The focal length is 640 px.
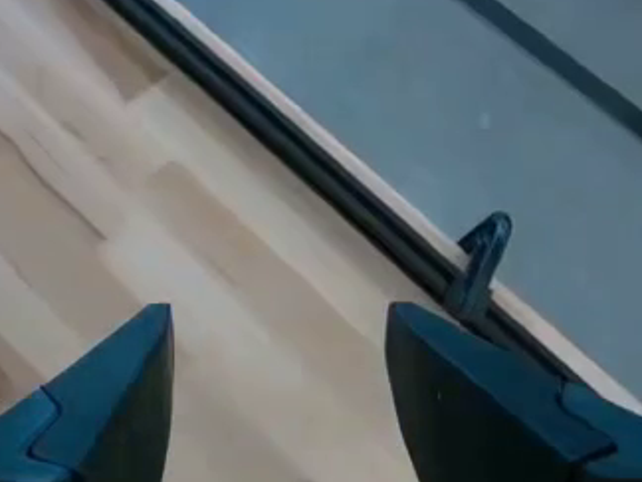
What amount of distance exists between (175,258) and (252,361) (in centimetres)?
8.4

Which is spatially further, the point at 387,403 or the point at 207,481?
the point at 387,403

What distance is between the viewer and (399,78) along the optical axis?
1625 millimetres

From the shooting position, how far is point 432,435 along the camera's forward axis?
9.1 centimetres

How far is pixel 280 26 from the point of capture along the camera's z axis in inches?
63.31

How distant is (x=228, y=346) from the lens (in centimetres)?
40.3

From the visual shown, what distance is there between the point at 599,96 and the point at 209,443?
1642mm

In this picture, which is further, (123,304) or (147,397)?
(123,304)

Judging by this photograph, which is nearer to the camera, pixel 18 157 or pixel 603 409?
pixel 603 409

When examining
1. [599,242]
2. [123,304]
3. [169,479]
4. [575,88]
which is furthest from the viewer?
[575,88]

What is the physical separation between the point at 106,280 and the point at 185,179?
0.292ft

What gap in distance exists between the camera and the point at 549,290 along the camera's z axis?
1507mm

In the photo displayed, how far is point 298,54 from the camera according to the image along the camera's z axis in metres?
1.587

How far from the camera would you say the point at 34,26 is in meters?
0.455

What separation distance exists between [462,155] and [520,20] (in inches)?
18.65

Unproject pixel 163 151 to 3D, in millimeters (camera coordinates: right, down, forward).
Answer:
(-111, -63, 441)

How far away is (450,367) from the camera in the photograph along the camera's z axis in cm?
8.5

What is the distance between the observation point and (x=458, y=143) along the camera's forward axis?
1.594 meters

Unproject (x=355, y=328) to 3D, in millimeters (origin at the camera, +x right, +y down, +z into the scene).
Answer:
(21, 56, 425)

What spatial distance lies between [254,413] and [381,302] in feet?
0.366

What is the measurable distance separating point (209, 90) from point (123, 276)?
152mm

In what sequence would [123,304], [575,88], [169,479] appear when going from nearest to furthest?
[169,479] → [123,304] → [575,88]

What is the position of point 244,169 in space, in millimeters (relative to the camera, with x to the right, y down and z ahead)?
(-55, -50, 450)
